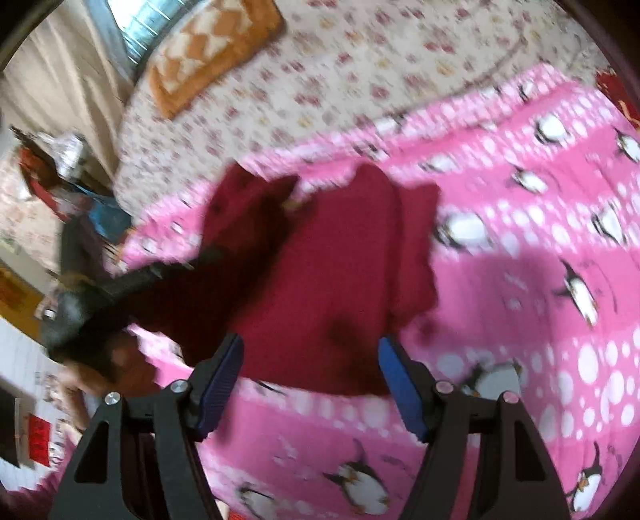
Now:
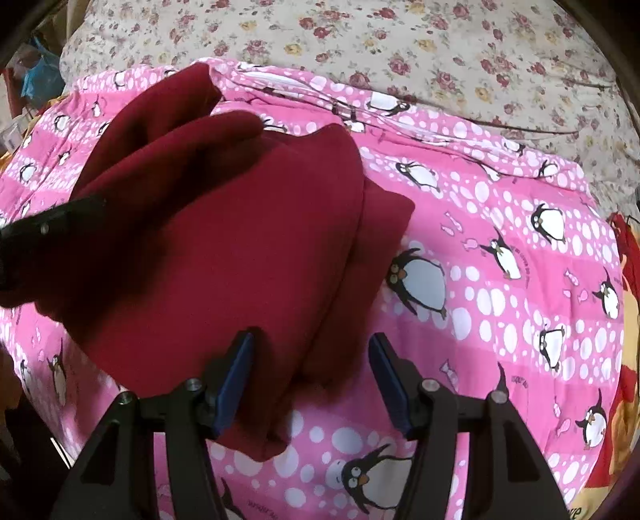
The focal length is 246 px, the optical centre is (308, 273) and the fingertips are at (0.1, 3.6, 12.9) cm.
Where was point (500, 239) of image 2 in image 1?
[520, 171]
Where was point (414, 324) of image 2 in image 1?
[471, 260]
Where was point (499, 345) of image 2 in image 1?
[552, 245]
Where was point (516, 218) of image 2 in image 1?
[524, 146]
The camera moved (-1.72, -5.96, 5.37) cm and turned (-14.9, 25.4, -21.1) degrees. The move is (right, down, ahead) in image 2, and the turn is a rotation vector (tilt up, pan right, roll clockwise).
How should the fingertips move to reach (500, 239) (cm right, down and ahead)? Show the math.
In image 1: (520, 171)
Lens distortion: too large to triangulate
Depth ≈ 19.3 cm
Right of the camera ≈ 19.6 cm
Down from the camera ≈ -3.5 cm
Offset = (right, down, depth) - fingertips = (19.6, -3.5, 19.3) - (0.1, 3.6, 12.9) = (19.5, -7.1, 6.4) cm
Between the fingers? no
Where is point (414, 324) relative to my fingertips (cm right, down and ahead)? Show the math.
In image 1: (471, 260)
Lens distortion: large, but it mostly cancels out here
Without the rotation = (471, 260) rotated by (14.9, -25.4, 21.1) degrees = (352, 235)
Parallax in y = 235 - 324 = -89 px
Pixels from centre = 235 - 273 = -38 px
Depth = (focal length * move down - pixels from centre * move ahead) / parallax = (246 * (-5.96) - (-38) * 5.37) / (-89) = (-1466.16 - (-204.06)) / (-89) = -1262.1 / (-89) = 14.2 cm
Right of the camera ≈ 6.7 cm
Down from the camera ≈ 3.2 cm
Offset = (right, down, depth) - fingertips = (6.7, 3.2, 14.2) - (0.1, 3.6, 12.9) = (6.6, -0.4, 1.3) cm
Between the fingers? no
